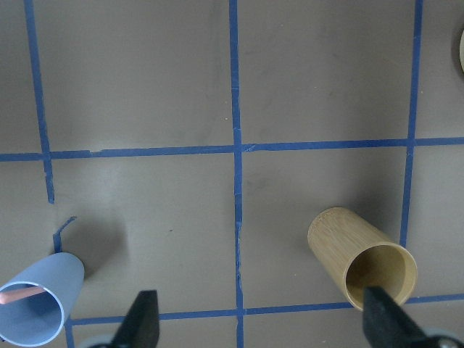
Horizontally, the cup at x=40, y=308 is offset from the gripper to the left.
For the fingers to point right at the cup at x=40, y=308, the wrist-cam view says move down.
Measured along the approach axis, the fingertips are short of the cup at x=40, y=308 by 24.3 cm.
